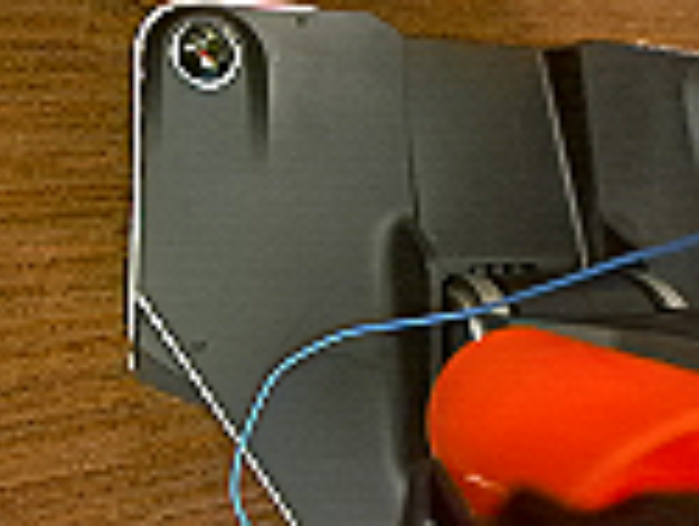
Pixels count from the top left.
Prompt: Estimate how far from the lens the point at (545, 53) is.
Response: 544 millimetres.

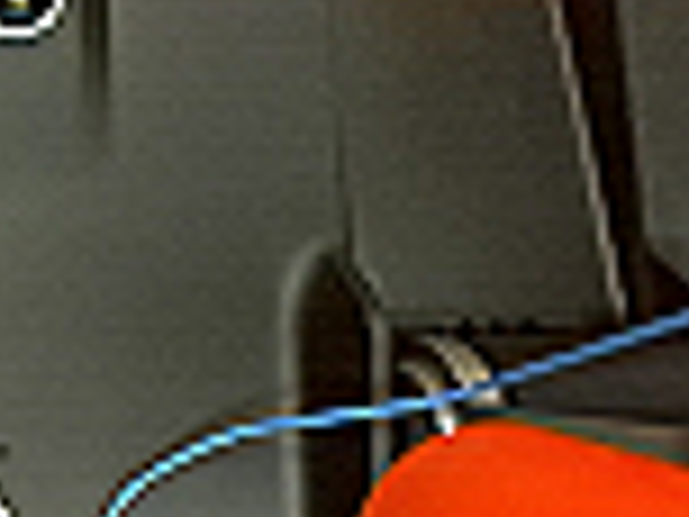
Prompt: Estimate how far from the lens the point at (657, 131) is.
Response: 541 millimetres.

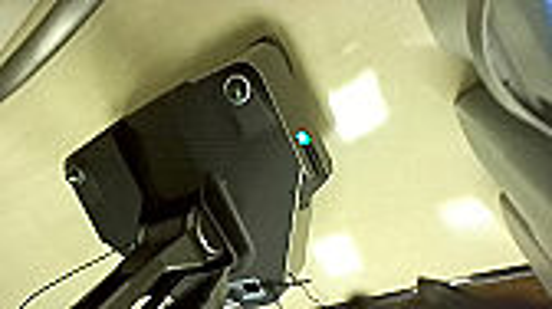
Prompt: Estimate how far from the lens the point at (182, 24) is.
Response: 842 millimetres.

